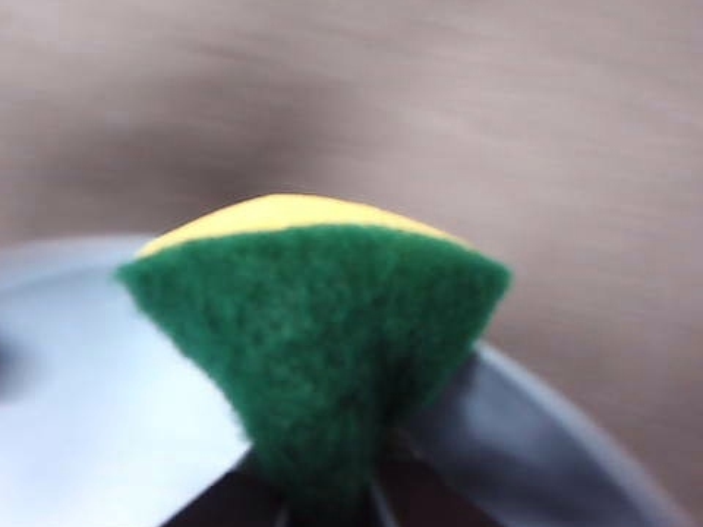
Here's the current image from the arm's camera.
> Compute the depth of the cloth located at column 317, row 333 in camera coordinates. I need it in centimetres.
9.0 cm.
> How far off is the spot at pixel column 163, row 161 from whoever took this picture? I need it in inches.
11.6 in.
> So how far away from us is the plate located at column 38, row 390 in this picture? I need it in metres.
0.205 m.
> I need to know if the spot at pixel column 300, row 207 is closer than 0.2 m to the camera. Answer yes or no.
Yes.
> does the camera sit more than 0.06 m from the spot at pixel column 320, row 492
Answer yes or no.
Yes.
